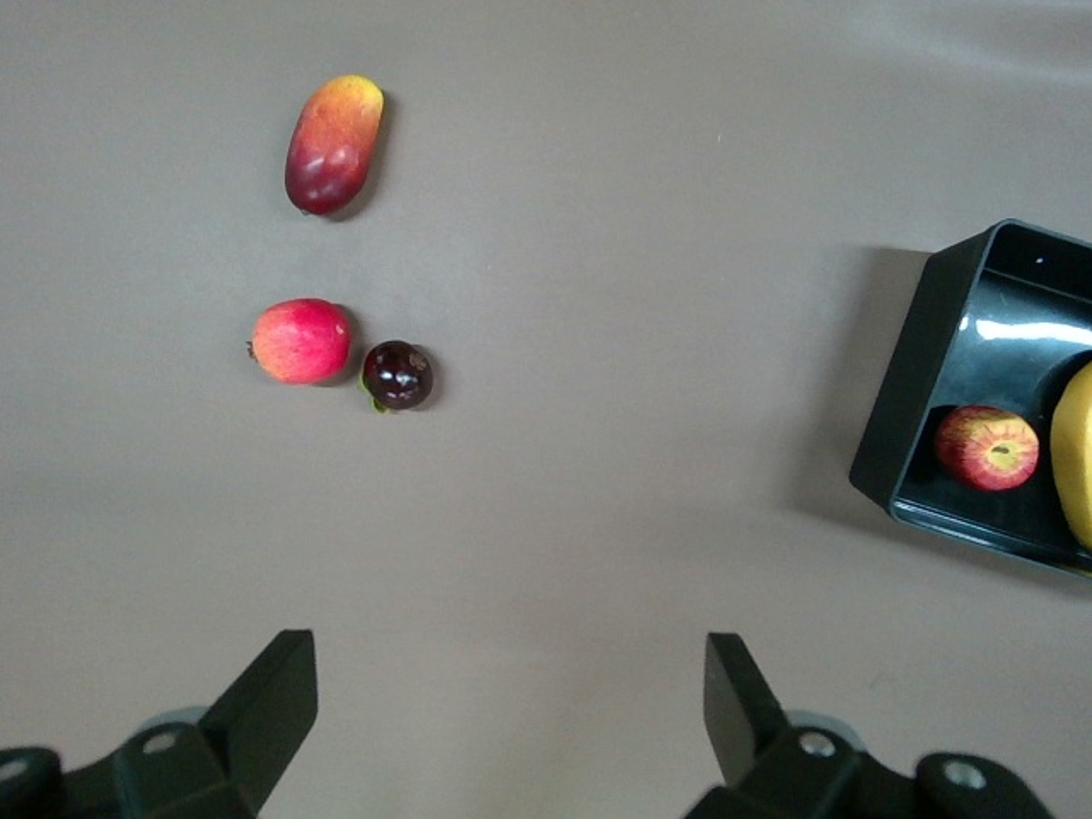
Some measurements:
The red-yellow mango-like fruit @ (335, 132) measures 2.4 inches across.
The physical width of the dark round fruit @ (396, 374) comes out to 2.3 inches.
The breadth of the smooth red fruit @ (301, 340) is about 3.1 inches.
The z-distance from the camera to the apple @ (983, 444) is 21.3 inches.
From the banana @ (1067, 447) to the dark round fruit @ (396, 374) it is 23.2 inches.
The true length of the red-yellow mango-like fruit @ (335, 132), not its pixel size, is 4.6 inches.
